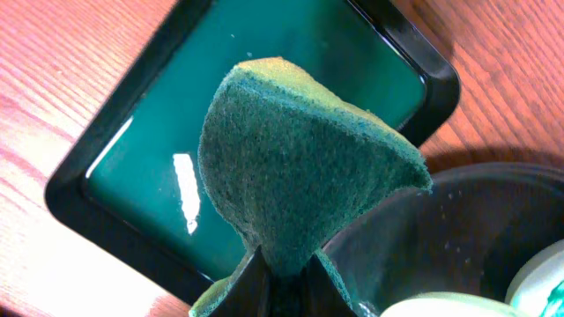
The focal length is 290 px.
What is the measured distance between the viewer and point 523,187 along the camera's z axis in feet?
0.843

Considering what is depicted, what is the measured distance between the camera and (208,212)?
25.6 centimetres

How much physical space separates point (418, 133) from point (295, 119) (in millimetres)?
180

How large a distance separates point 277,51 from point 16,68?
0.204m

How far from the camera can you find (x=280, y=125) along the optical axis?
0.075m

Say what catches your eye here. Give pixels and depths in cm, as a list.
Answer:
- dark green rectangular tray (131,150): 23.7 cm

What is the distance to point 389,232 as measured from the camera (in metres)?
0.266

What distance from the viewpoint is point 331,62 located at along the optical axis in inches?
8.95

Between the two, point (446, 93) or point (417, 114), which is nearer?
point (446, 93)

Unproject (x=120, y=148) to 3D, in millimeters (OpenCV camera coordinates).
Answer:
(-136, -9, 236)

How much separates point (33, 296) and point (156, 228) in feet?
0.483

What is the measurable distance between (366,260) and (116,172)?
9.39 inches

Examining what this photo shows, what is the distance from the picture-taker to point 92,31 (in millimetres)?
216

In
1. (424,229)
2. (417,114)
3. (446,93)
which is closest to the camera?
(446,93)

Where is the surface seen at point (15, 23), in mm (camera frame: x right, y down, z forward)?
(-201, -102, 213)

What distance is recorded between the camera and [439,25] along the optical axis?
0.226m

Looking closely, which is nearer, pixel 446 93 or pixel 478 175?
pixel 446 93

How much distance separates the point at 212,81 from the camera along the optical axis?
0.227 m
